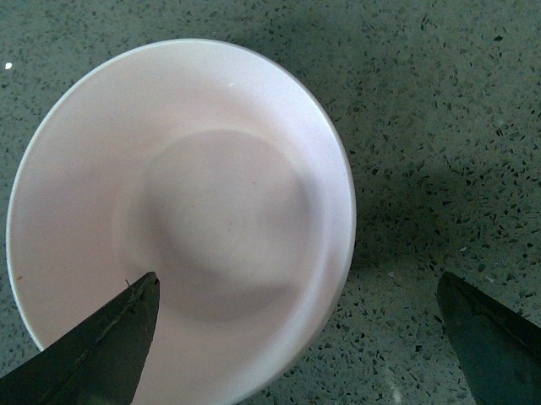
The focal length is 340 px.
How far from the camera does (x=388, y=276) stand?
12.9 centimetres

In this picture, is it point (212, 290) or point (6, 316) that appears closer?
point (212, 290)

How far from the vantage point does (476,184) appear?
127 mm

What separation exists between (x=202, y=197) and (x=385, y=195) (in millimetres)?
77

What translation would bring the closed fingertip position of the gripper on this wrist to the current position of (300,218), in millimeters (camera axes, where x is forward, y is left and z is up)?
(37, -4, 18)

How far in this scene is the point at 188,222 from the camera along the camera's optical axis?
147 millimetres

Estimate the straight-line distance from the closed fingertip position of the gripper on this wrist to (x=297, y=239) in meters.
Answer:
0.04

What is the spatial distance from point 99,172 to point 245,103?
2.69 inches

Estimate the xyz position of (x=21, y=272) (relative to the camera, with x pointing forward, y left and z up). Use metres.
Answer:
(0.120, 0.090, -0.024)

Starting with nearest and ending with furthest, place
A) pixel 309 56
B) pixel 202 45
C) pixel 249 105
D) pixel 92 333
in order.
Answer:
pixel 92 333, pixel 202 45, pixel 249 105, pixel 309 56

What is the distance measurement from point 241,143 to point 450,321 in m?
0.10

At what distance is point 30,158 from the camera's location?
0.396 feet

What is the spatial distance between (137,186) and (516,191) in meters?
0.15

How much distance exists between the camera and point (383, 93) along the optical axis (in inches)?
5.47

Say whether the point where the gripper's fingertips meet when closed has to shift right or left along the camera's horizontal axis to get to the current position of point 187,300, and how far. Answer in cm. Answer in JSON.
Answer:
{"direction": "left", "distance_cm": 4.3}

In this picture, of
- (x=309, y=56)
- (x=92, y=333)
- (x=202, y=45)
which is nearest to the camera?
(x=92, y=333)

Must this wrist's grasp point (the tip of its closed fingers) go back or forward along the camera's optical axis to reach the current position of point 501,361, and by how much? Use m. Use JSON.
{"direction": "back", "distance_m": 0.025}

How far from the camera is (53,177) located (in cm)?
12.8

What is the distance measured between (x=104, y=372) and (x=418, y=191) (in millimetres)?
118

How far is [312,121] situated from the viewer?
3.96 inches

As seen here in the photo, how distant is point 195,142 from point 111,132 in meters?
0.04

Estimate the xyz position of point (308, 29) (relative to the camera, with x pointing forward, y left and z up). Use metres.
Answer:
(0.150, -0.017, 0.080)

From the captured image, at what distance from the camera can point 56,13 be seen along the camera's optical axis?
0.604 ft

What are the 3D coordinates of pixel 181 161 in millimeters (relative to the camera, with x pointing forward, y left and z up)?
(152, 40, 20)

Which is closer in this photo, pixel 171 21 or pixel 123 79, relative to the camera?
pixel 123 79

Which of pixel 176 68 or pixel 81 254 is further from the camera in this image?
pixel 81 254

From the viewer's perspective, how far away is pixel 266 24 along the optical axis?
0.15m
